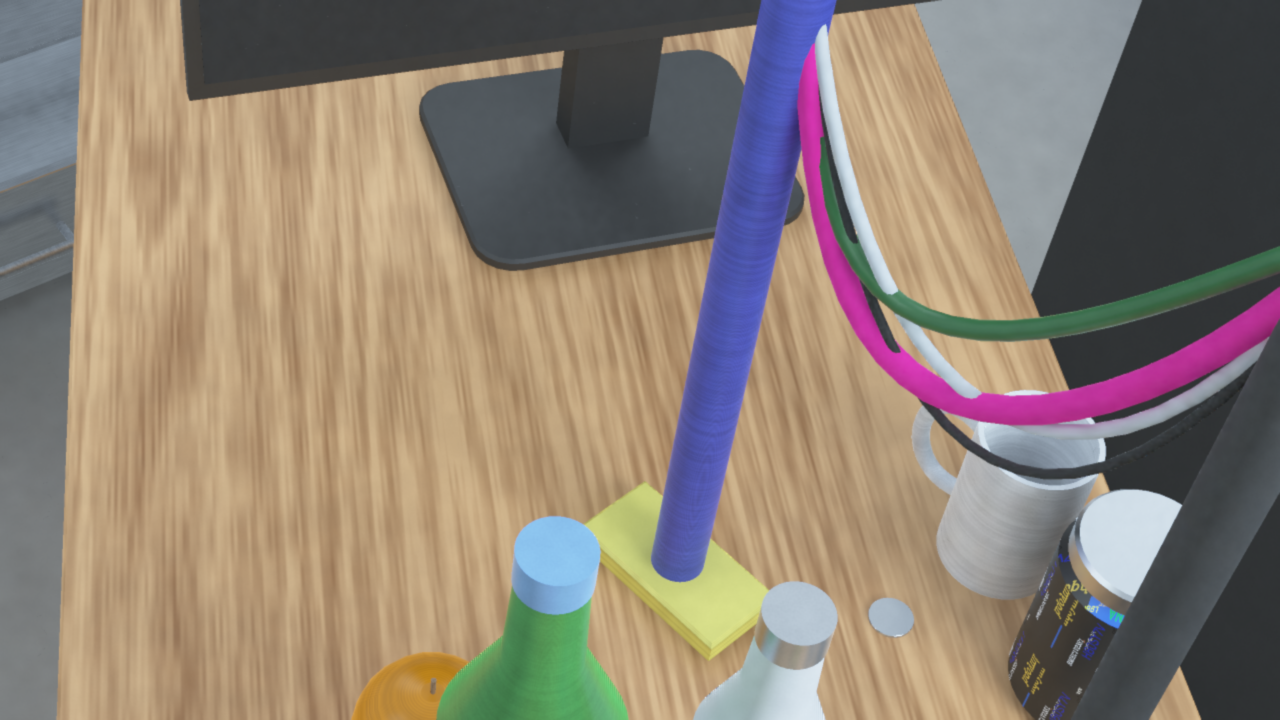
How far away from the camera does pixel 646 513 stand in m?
1.06

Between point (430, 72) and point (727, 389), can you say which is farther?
point (430, 72)

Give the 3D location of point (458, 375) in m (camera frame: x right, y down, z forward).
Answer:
(-0.105, 0.009, 1.131)

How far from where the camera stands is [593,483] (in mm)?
1089

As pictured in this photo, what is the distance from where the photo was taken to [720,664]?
3.343 ft

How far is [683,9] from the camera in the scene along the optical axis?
3.895 feet

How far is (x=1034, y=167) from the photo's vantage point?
2.38m

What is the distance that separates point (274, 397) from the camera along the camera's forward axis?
3.623ft

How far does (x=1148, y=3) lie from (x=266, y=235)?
999mm

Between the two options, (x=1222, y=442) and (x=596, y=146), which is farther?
(x=596, y=146)

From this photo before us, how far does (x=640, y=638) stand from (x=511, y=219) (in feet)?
1.00

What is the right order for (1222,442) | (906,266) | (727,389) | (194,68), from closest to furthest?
(1222,442) < (727,389) < (194,68) < (906,266)

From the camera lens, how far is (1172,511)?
961 millimetres

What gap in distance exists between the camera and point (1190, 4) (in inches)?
69.50

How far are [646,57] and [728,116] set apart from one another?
0.317ft

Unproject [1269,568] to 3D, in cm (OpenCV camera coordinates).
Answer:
(53.6, 17.8, 167.2)

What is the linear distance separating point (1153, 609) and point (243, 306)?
0.59m

